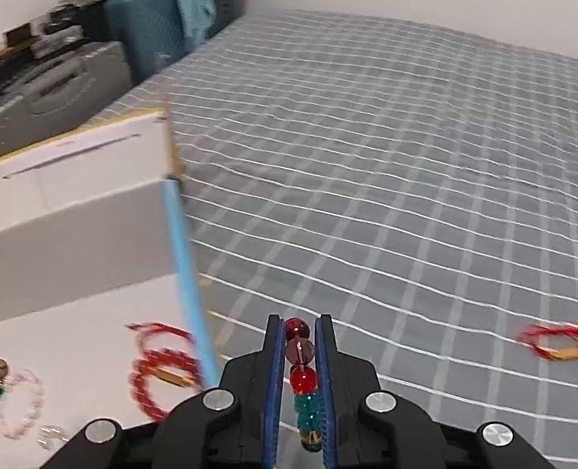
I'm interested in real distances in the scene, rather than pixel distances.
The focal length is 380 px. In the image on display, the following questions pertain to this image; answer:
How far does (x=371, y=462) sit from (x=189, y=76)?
97.4cm

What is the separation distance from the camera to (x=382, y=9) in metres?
0.982

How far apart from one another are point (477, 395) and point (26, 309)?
0.480 m

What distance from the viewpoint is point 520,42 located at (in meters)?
0.835

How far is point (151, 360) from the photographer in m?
0.324

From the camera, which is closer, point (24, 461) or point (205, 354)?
point (205, 354)

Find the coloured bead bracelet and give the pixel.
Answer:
(304, 391)

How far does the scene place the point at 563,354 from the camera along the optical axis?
0.281 m

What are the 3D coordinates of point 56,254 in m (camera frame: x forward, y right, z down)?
(0.333, -0.238, 0.020)

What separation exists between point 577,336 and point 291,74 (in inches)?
30.69

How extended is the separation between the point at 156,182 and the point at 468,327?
32.3 cm

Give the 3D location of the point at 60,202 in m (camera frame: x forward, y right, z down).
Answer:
(0.507, -0.354, -0.050)

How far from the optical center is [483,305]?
34.5 cm

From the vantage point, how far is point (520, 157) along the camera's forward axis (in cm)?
54.1

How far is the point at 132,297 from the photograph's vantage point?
0.380 metres

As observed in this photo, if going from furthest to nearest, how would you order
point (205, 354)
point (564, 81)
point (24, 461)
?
point (564, 81), point (24, 461), point (205, 354)

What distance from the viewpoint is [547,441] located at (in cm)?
22.7

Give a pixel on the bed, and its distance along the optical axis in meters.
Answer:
(447, 179), 0.509 meters

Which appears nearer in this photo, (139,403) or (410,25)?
(139,403)
